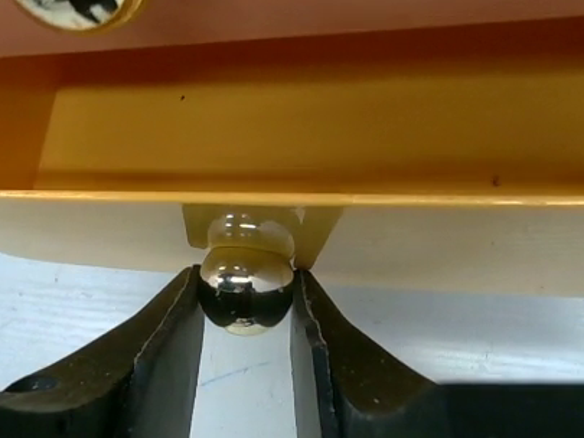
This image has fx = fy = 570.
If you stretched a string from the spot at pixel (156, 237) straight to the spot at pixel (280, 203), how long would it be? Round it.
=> Approx. 0.05 m.
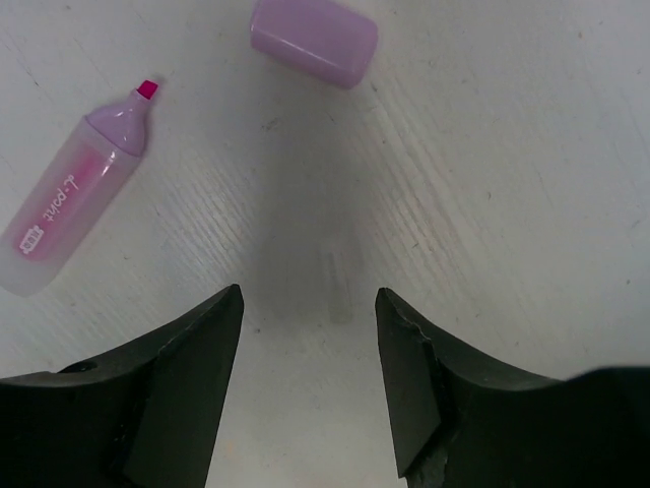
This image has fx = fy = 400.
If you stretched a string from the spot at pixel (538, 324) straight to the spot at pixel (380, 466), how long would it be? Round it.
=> Approx. 0.11 m.
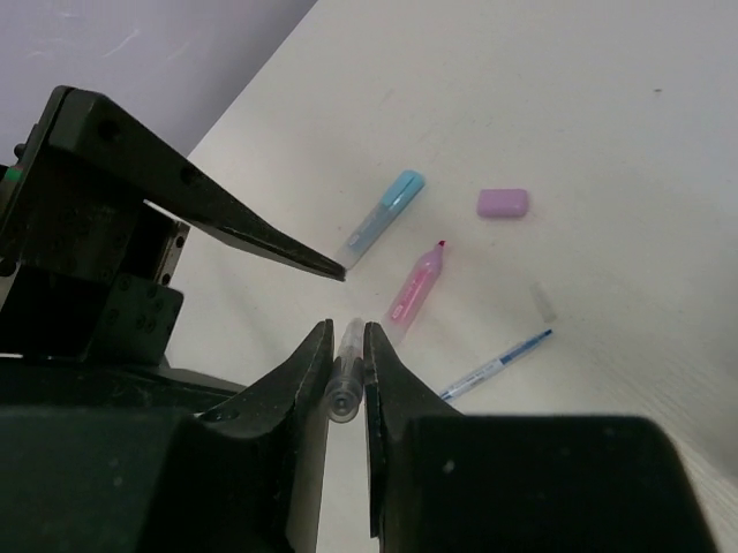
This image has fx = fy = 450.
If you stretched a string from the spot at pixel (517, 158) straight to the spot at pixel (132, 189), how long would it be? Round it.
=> Approx. 0.34 m.
